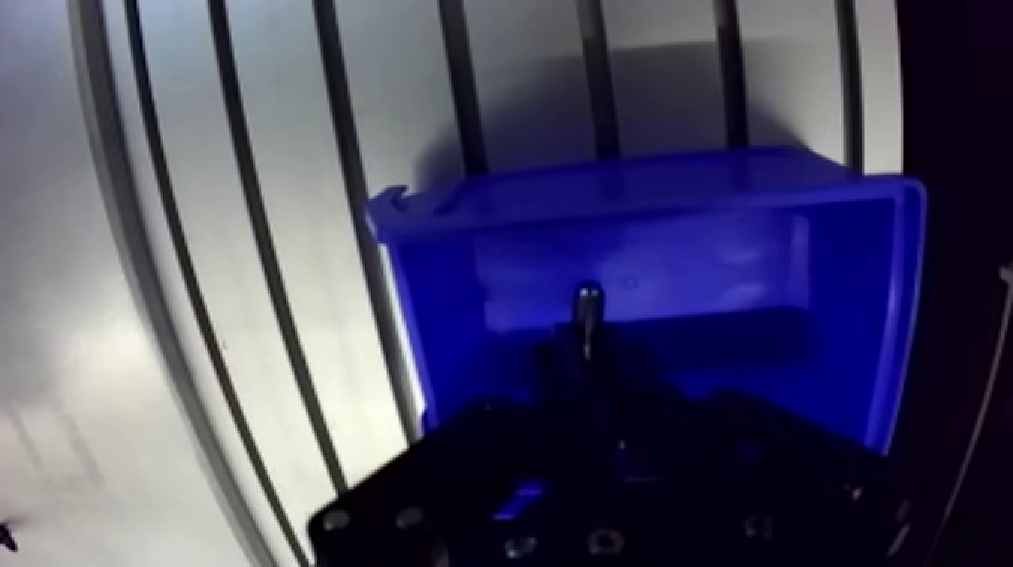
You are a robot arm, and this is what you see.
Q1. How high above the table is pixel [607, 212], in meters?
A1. 0.073 m.

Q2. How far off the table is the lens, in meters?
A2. 0.216 m.

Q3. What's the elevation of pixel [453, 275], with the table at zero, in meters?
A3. 0.017 m.

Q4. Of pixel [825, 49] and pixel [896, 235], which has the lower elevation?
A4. Pixel [825, 49].

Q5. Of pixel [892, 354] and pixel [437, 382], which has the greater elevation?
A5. Pixel [892, 354].

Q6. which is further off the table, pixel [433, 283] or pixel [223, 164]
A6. Pixel [433, 283].

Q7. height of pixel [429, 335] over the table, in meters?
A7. 0.036 m.

